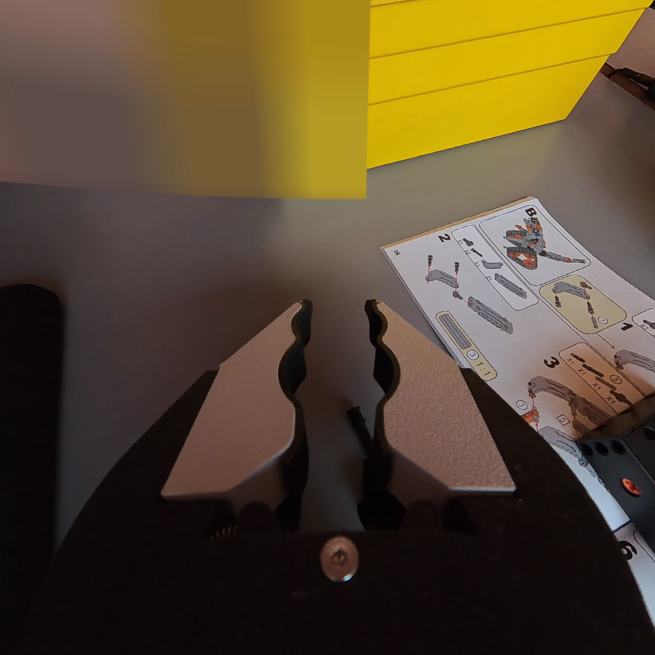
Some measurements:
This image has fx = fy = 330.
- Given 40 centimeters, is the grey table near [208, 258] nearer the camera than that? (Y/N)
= Y
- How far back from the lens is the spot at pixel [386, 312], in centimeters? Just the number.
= 12.1
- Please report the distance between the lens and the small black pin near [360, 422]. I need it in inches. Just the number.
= 6.2
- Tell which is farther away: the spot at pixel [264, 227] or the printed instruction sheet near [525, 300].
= spot at pixel [264, 227]
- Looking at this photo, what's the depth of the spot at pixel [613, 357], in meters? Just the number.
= 0.163
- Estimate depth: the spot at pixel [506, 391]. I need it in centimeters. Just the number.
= 15.9
